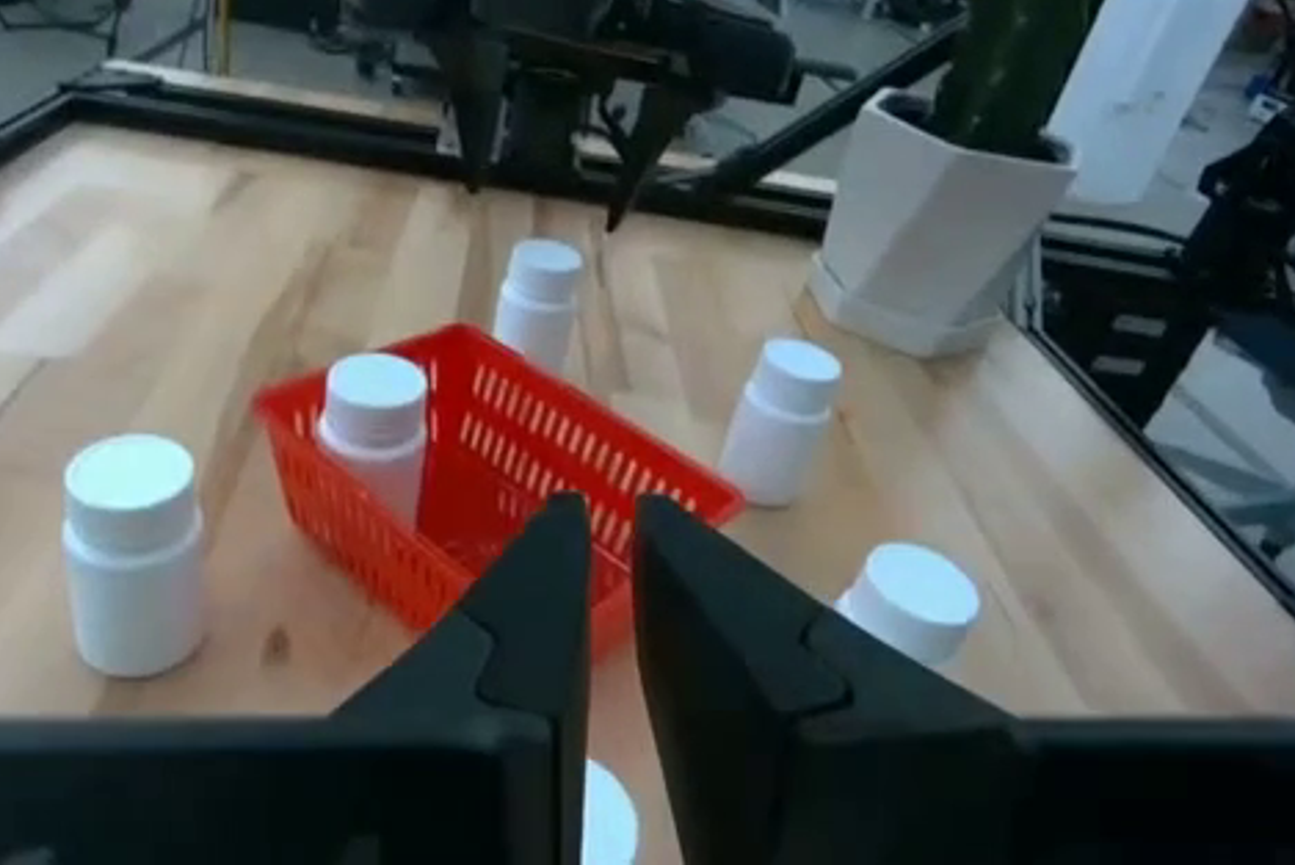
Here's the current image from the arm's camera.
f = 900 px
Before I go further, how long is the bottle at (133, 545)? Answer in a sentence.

My estimate is 7.7 cm.

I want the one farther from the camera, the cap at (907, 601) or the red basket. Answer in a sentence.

The red basket lies farther out.

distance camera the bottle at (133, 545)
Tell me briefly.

Around 25.5 cm.

